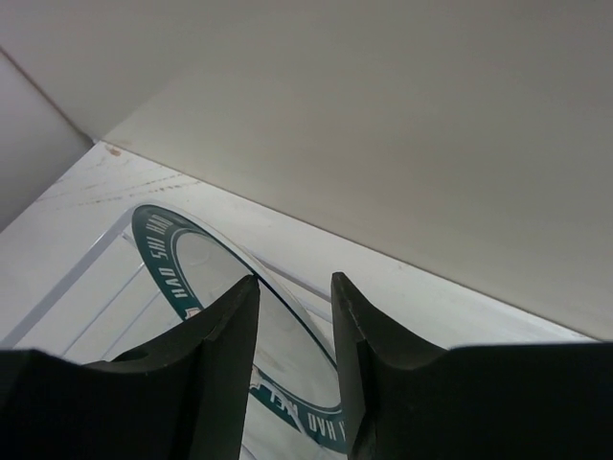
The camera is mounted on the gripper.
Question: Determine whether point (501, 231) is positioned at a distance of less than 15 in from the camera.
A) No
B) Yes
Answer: B

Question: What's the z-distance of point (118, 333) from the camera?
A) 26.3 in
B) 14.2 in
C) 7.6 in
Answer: B

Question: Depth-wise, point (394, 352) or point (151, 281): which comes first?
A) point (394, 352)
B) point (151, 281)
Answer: A

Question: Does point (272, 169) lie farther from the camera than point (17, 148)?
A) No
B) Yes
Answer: A

